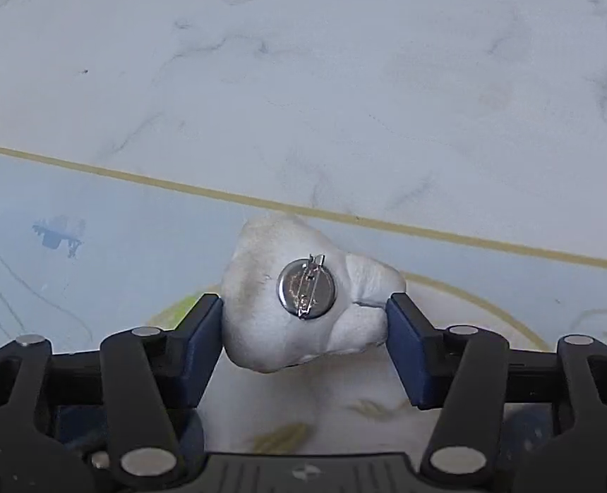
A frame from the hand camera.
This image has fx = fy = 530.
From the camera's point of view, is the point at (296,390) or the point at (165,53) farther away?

the point at (165,53)

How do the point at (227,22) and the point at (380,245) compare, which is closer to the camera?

the point at (380,245)

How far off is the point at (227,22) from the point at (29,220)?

6.3 in

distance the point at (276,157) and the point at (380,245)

2.6 in

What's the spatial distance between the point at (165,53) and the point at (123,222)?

4.3 in

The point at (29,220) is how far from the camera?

10.3 in

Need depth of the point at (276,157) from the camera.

9.8 in

